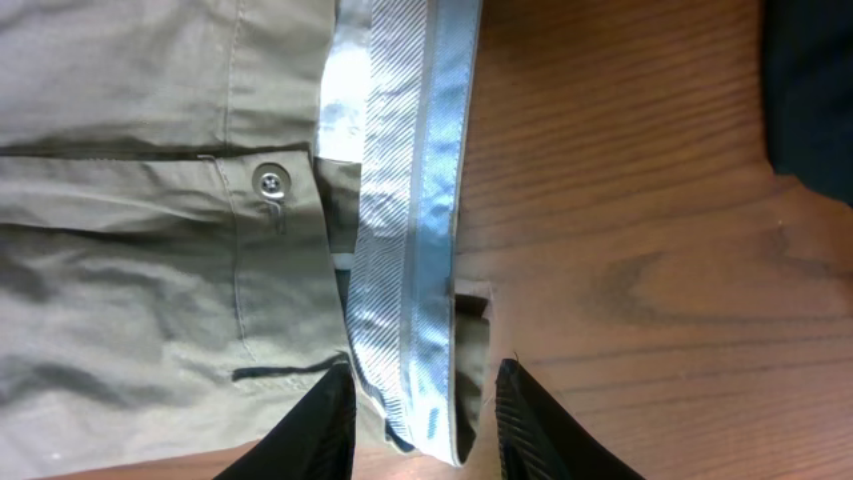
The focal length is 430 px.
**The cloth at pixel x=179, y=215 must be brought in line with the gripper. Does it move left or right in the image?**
right

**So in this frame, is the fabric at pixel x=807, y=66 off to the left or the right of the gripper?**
right

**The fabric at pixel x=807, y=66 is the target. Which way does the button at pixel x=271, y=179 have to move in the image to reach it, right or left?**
right

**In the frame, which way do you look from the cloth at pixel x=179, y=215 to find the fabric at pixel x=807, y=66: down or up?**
up

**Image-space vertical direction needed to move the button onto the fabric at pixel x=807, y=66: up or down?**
up

